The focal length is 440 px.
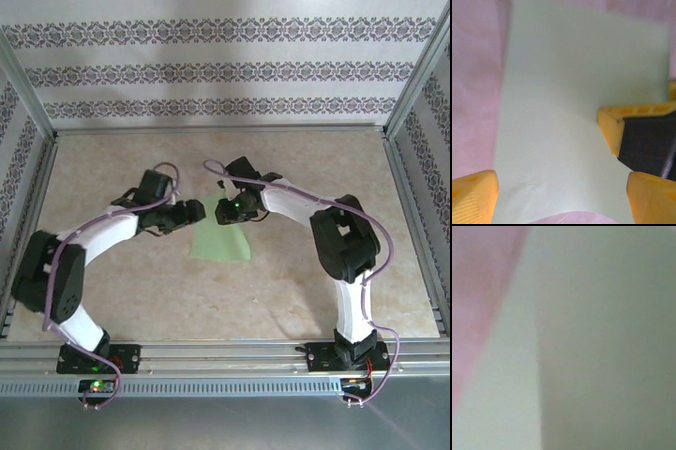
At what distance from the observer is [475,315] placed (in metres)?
0.152

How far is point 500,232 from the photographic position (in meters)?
0.147

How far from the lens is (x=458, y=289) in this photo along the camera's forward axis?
15.6cm

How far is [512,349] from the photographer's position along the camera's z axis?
0.145 metres

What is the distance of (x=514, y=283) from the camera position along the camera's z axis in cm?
14.5

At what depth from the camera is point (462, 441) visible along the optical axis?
15.5 centimetres

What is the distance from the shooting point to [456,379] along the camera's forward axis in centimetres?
15.6

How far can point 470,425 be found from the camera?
0.504 feet

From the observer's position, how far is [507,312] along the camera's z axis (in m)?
0.146
